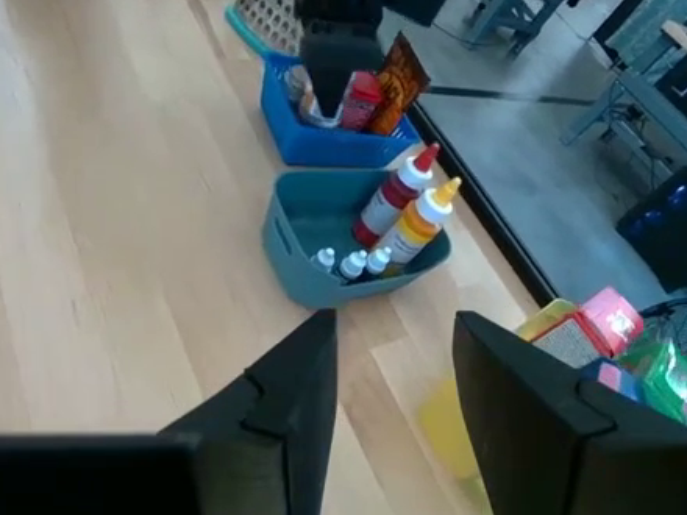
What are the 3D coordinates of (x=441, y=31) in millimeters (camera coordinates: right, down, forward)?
(653, -1505, 3331)

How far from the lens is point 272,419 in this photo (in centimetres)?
6.2

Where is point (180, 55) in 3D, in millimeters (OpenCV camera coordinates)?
(-171, -213, 532)

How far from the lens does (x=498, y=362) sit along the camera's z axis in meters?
0.080

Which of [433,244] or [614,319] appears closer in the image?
[614,319]

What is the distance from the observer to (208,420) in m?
0.061

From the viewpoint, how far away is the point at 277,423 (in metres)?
0.061

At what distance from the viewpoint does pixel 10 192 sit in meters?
0.355

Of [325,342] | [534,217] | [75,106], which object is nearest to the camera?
[325,342]

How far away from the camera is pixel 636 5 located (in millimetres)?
4363

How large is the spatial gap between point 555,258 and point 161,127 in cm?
215.3

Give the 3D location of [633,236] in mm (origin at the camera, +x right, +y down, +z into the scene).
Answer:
(1576, -115, 2709)

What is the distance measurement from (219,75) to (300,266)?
0.924 ft

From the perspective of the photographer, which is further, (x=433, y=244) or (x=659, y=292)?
(x=659, y=292)

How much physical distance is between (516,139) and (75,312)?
2.868m

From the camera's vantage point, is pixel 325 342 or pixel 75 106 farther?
pixel 75 106

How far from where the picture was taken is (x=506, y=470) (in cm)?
8.0

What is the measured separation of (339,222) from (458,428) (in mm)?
215

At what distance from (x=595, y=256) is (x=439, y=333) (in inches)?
91.33

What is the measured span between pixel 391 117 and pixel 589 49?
5.182 m

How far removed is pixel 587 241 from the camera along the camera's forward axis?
8.299 feet

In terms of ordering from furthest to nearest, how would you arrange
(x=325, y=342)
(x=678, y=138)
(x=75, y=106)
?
(x=678, y=138)
(x=75, y=106)
(x=325, y=342)

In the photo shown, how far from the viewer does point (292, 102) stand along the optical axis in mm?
507
